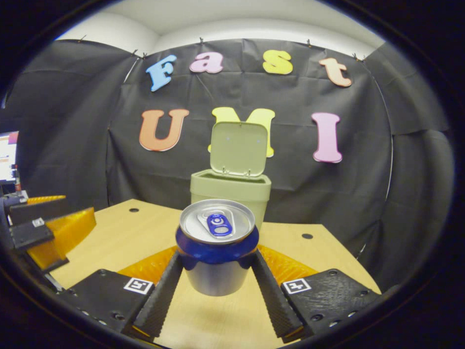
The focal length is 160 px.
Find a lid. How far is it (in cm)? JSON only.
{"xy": [238, 138], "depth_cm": 51.3}
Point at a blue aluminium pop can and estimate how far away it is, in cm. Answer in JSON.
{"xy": [216, 232], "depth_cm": 9.7}
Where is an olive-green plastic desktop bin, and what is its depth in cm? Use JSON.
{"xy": [211, 183], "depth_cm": 36.1}
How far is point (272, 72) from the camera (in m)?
0.695
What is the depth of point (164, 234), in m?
0.552
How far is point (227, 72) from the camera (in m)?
0.769
